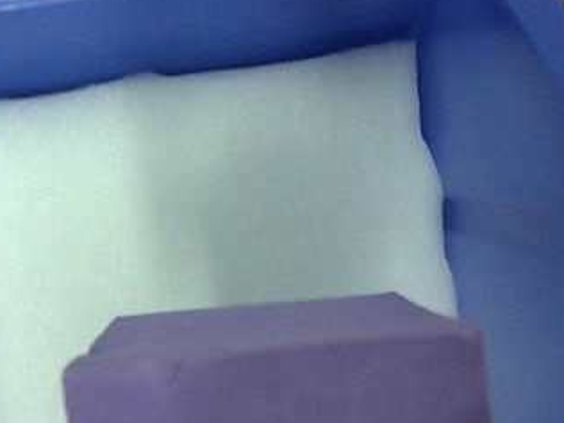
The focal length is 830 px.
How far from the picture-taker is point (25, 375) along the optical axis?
0.877 ft

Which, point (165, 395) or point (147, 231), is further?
point (147, 231)

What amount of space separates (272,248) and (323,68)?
6.1 centimetres

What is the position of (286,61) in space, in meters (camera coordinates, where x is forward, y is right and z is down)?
(0.270, 0.001, -0.049)

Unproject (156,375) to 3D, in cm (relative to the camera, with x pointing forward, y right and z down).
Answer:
(10.7, -1.6, 2.1)

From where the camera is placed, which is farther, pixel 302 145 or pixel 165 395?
pixel 302 145

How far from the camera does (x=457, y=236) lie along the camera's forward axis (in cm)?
26.2

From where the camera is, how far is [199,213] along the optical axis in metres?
0.269

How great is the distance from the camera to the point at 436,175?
0.272 m

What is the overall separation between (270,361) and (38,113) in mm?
181

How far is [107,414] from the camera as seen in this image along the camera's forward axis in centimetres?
10.7

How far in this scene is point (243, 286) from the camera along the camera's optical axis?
27.2 centimetres

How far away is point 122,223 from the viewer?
267 millimetres

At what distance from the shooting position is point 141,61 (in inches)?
10.15

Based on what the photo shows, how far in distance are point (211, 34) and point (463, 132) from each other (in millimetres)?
80

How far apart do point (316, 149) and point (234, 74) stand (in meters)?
0.036

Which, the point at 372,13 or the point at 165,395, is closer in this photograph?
the point at 165,395

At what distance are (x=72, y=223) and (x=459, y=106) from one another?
127 mm

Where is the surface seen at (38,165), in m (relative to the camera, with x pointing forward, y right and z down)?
(0.264, -0.080, -0.015)

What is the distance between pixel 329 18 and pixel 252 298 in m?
0.093

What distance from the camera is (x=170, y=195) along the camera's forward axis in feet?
0.879
